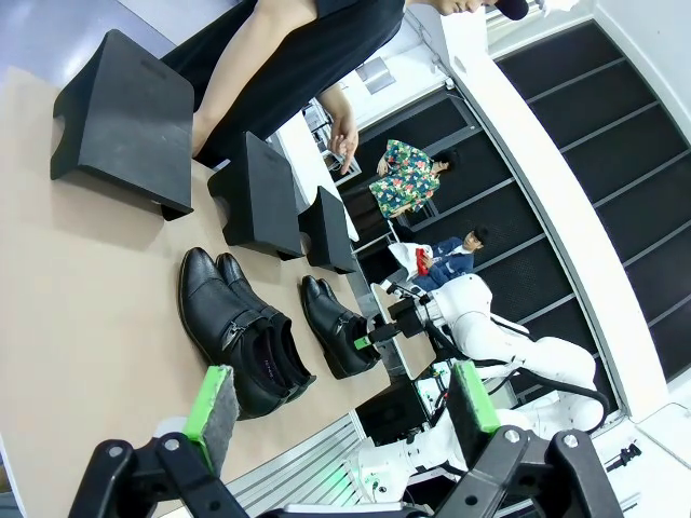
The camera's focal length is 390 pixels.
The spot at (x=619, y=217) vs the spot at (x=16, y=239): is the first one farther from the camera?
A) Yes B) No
A
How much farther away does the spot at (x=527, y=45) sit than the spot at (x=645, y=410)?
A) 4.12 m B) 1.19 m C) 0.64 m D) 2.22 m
B
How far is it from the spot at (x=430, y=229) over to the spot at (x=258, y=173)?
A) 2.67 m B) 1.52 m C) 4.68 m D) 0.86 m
C
